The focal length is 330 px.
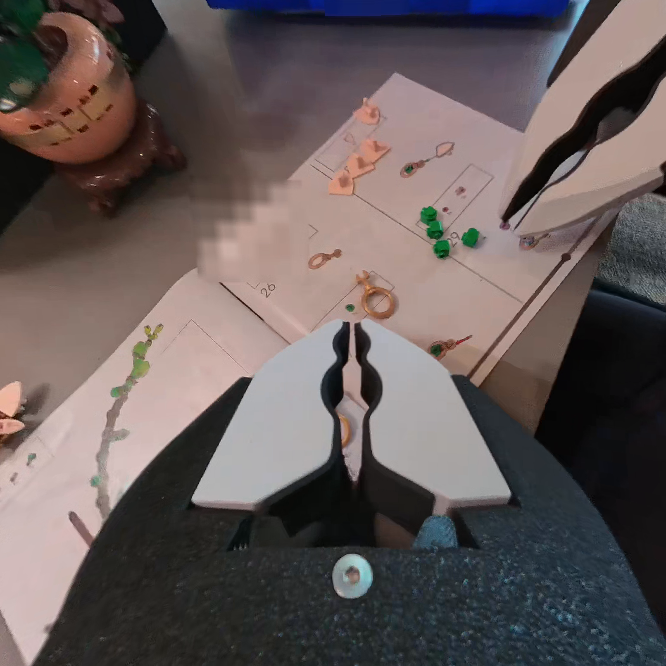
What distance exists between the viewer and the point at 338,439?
0.249 ft

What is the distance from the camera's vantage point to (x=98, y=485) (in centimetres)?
18.5

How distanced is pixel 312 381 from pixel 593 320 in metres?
0.295

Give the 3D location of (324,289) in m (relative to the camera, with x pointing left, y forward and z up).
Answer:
(0.005, 0.195, 0.025)

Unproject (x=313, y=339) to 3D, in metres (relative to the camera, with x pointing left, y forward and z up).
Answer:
(0.006, 0.113, -0.003)

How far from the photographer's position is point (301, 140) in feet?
0.770

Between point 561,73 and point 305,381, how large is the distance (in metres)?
0.171

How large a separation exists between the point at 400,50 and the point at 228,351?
9.61 inches

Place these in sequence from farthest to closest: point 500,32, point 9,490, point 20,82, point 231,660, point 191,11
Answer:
point 191,11 > point 500,32 > point 9,490 > point 20,82 > point 231,660

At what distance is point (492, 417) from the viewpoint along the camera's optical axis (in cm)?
7.8

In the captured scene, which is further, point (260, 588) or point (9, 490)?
point (9, 490)

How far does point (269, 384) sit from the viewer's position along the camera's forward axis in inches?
3.69

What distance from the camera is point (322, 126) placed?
235mm

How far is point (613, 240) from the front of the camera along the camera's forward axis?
0.861 metres

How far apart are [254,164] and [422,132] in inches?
4.49

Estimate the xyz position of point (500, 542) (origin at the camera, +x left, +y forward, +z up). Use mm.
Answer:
(-29, 54, -36)

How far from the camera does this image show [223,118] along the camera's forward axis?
0.835 feet

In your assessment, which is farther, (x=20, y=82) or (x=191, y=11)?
(x=191, y=11)

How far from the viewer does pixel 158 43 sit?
0.971 ft

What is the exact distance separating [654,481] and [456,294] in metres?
0.169

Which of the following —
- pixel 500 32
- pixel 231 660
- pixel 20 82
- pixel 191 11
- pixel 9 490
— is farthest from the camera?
pixel 191 11

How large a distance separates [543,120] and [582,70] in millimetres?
20

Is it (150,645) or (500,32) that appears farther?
(500,32)
